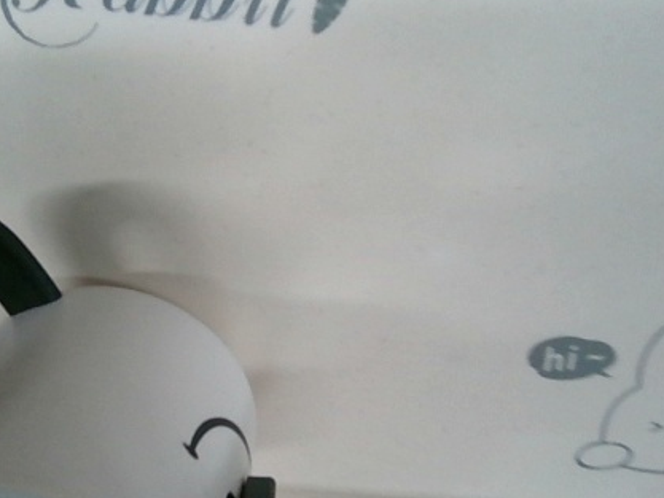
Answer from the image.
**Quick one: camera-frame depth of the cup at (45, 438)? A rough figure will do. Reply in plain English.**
10 cm from the camera.

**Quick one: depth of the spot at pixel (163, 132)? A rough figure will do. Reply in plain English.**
16 cm from the camera.

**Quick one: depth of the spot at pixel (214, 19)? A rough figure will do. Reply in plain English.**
16 cm from the camera.

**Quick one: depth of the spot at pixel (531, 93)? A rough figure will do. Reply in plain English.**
17 cm from the camera.

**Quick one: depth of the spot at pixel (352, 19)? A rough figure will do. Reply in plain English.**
16 cm from the camera.

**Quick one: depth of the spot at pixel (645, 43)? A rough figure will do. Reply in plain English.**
17 cm from the camera.

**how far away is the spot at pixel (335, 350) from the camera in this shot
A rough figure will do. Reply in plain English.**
Depth: 19 cm.

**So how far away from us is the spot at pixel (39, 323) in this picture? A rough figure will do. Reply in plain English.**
The spot at pixel (39, 323) sits about 14 cm away.

